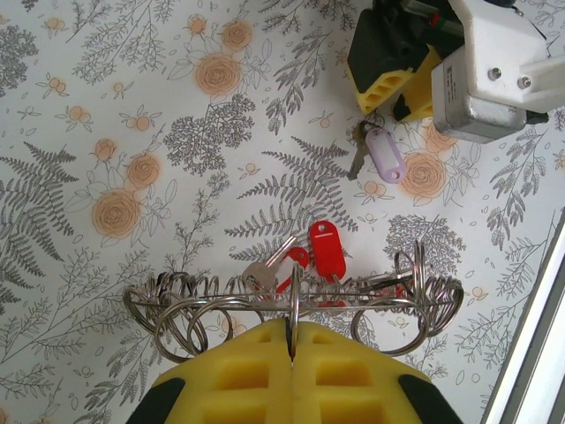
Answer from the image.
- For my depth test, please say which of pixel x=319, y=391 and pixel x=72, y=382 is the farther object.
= pixel x=72, y=382
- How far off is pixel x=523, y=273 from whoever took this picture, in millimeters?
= 265
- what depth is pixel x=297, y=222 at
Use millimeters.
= 276
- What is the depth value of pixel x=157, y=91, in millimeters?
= 300
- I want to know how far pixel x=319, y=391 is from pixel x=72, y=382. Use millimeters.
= 276
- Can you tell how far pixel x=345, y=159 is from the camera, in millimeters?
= 285
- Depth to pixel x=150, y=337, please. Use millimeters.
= 262
